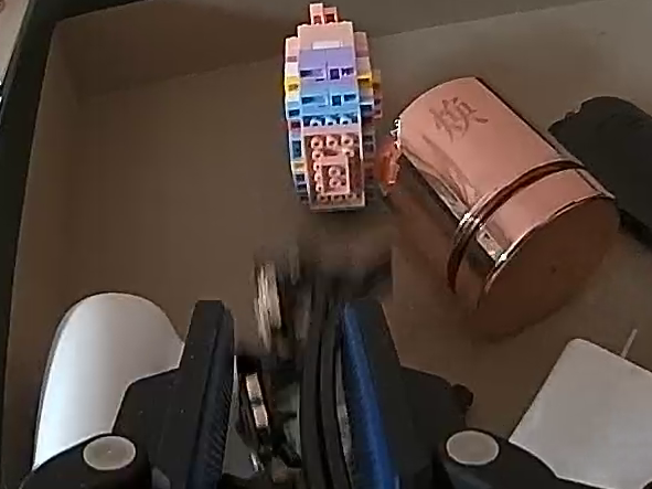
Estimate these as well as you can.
1. Dragging the pink tin @ (x=498, y=215) to the right in the image: toward the centre or away from the centre?
1: away from the centre 2: toward the centre
1
2. In a Cartesian frame with y pointing up over the image, would subtracting the y of the black jewelled hair clip @ (x=282, y=480) from the y of the pastel brick toy @ (x=332, y=127) give a negative or positive number?
1: negative 2: positive
2
3. If the pink tin @ (x=498, y=215) gets towed away from the middle of the image, which side goes last, right or left?
1: right 2: left
2
